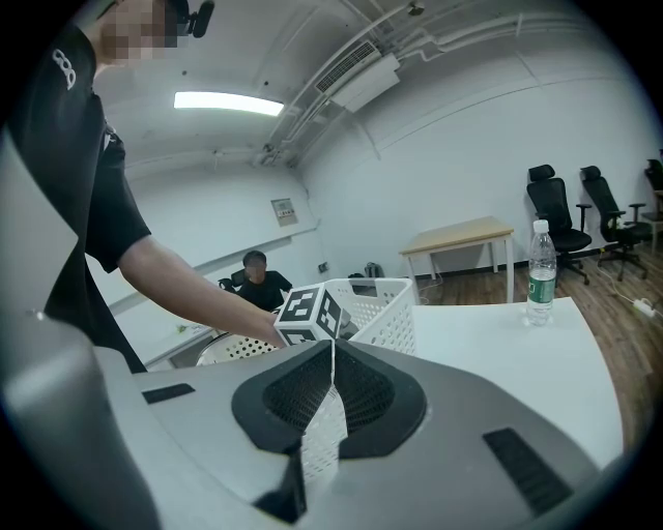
Pixel (321,145): how much farther than pixel (265,124)? Use meters.
0.65 m
Estimate the true distance between pixel (361,206) and the wall notice at (283,211). Use meters.
1.53 m
Camera distance of the wall notice at (283,211)? Use meters.
2.99 m
depth of pixel (361,206)
Use meters.
2.66 m
